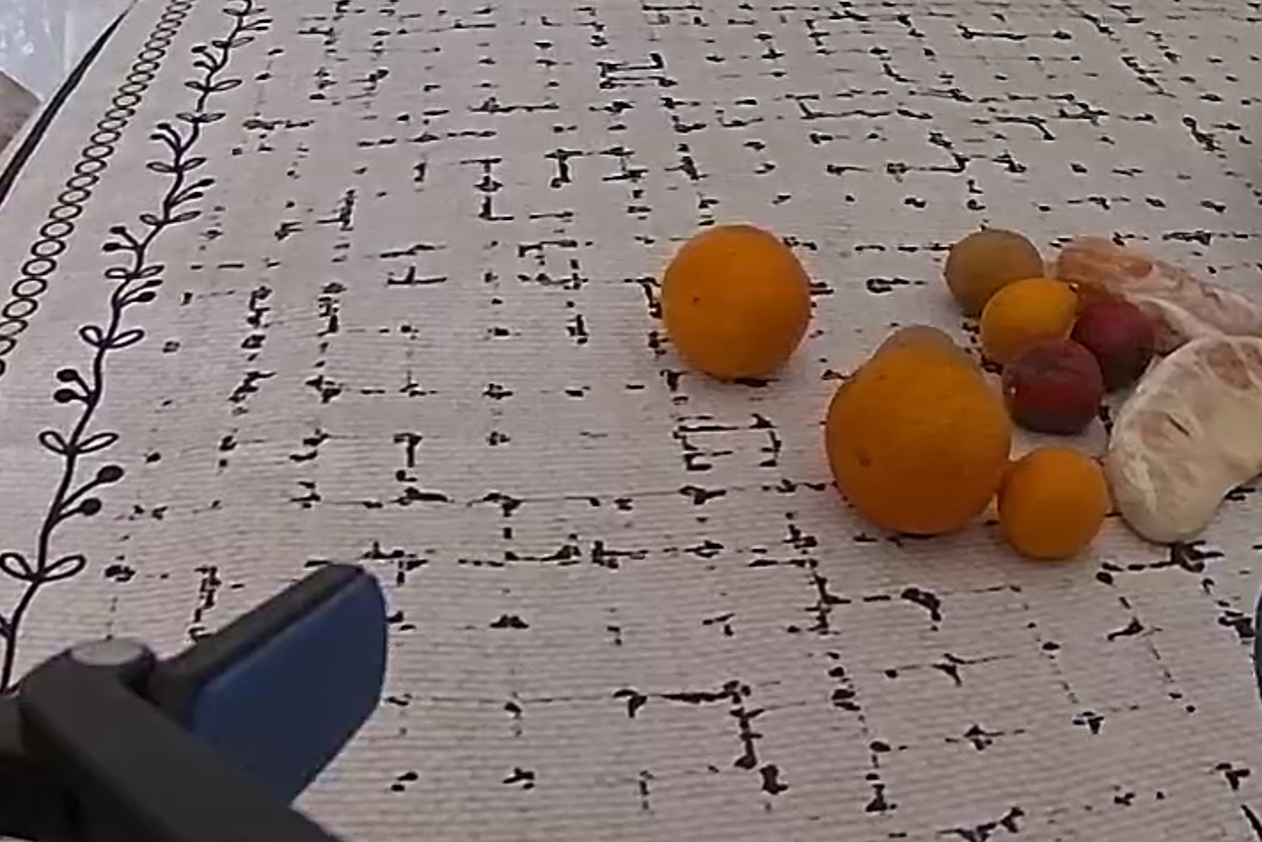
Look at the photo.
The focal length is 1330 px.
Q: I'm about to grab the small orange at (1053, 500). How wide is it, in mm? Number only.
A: 25
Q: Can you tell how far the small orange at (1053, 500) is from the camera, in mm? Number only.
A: 284
